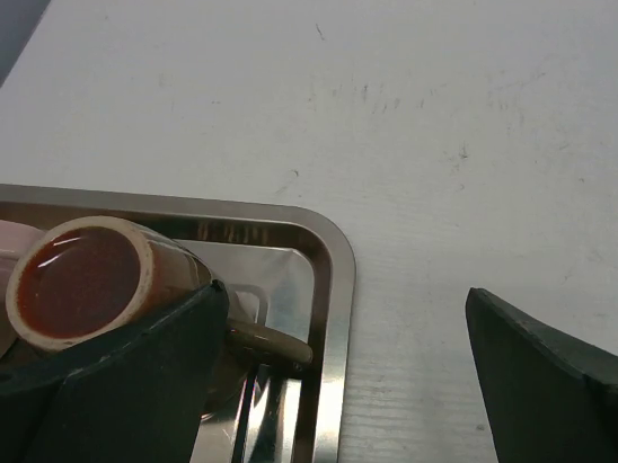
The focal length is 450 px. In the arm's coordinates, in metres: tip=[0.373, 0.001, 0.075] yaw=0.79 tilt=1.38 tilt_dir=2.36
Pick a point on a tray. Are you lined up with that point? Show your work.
Tray: pixel (266, 448)
Spot straight below the gripper: (345, 341)
Gap right in the image ≈ -0.031 m
Gap up in the image ≈ -0.044 m
Image right, in the arm's axes = (cos(yaw), sin(yaw)) = (cos(0.79), sin(0.79)) = (0.704, 0.710)
Image up, in the arm's axes = (-sin(yaw), cos(yaw)) = (-0.710, 0.704)
Move = gap right × image right + gap up × image up = -0.031 × (0.704, 0.710) + (-0.044) × (-0.710, 0.704) = (0.009, -0.053) m
Goal = tip + move = (0.373, 0.001) + (0.009, -0.053) = (0.382, -0.052) m
Distance to move = √(0.009² + (-0.053)²) = 0.054 m
Lined up (within 0.02 m)? 0.054 ≥ 0.02, so no
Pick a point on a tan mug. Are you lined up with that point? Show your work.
Tan mug: pixel (98, 273)
Spot straight below the gripper: (345, 341)
Gap right in the image ≈ -0.069 m
Gap up in the image ≈ -0.005 m, after correcting for the viewing angle (in raw pixels, the point is above the landing spot)
Image right, in the arm's axes = (cos(yaw), sin(yaw)) = (cos(0.79), sin(0.79)) = (0.704, 0.710)
Image up, in the arm's axes = (-sin(yaw), cos(yaw)) = (-0.710, 0.704)
Move = gap right × image right + gap up × image up = -0.069 × (0.704, 0.710) + (-0.005) × (-0.710, 0.704) = (-0.045, -0.053) m
Goal = tip + move = (0.373, 0.001) + (-0.045, -0.053) = (0.328, -0.052) m
Distance to move = √((-0.045)² + (-0.053)²) = 0.070 m
Lined up (within 0.02 m)? 0.070 ≥ 0.02, so no
